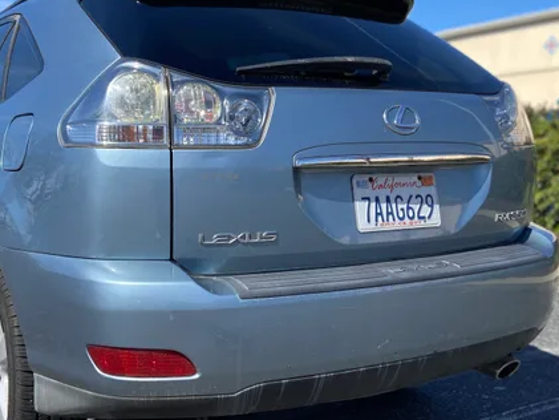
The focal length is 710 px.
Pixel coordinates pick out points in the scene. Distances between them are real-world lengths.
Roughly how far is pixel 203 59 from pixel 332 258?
0.71m

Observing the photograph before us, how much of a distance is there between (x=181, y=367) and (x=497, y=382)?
2350 millimetres

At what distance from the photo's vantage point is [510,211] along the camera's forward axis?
2627mm

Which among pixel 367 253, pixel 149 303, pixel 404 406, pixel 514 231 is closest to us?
pixel 149 303

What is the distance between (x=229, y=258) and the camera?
6.50 ft

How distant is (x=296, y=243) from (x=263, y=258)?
0.11 m

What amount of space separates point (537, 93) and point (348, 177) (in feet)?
146

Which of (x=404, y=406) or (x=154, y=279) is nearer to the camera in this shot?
(x=154, y=279)

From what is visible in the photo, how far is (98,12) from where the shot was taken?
2.23 metres

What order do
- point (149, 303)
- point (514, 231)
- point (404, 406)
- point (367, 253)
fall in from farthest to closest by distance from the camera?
point (404, 406) → point (514, 231) → point (367, 253) → point (149, 303)

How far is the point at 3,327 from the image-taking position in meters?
2.22

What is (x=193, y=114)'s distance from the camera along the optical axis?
196 centimetres

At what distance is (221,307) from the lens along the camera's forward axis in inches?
73.8

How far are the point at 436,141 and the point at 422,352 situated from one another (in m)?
0.68

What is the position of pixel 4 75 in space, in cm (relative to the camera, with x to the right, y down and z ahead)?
(-107, -53, 268)

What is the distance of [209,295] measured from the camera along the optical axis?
188 cm

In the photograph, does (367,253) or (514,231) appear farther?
(514,231)

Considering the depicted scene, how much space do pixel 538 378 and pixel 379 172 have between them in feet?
6.97

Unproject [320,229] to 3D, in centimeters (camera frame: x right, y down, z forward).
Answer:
(12, 6, 212)

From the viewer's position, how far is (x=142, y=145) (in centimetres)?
191

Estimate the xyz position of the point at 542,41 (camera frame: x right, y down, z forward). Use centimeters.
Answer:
(1546, -995, 4372)

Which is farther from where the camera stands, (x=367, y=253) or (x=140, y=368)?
(x=367, y=253)

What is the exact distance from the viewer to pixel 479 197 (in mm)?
2510
